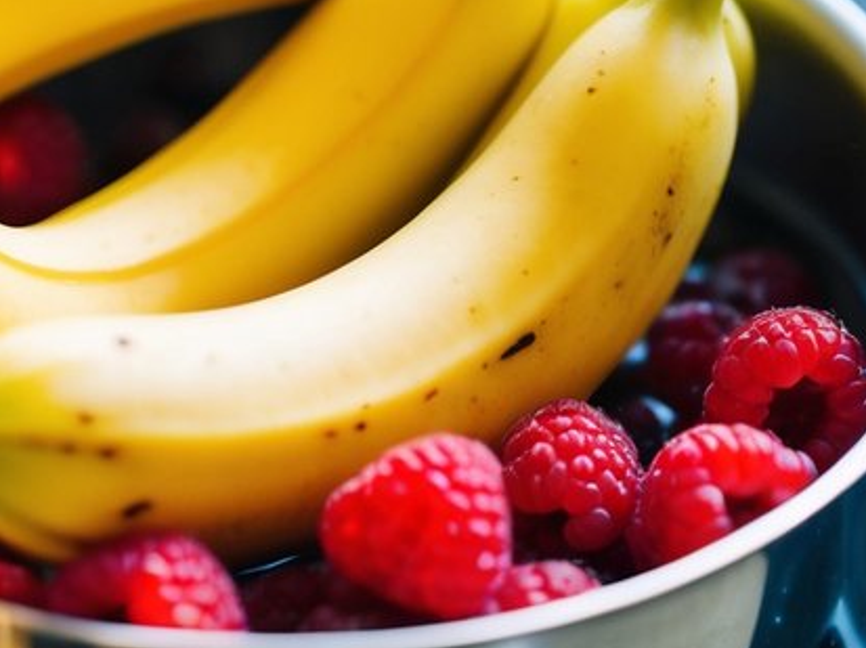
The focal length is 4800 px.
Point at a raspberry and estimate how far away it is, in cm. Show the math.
Location: (149, 584)
Endpoints: (53, 579), (237, 592)
Apparent span = √((237 - 53)² + (592 - 579)²) = 184 px
True span ≈ 2.6 cm
Distance = focal length · true span / apparent span = 4800 · 2.6 / 184 = 67.8 cm
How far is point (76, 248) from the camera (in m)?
0.754
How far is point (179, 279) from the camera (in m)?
0.758
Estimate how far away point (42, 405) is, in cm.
66.8
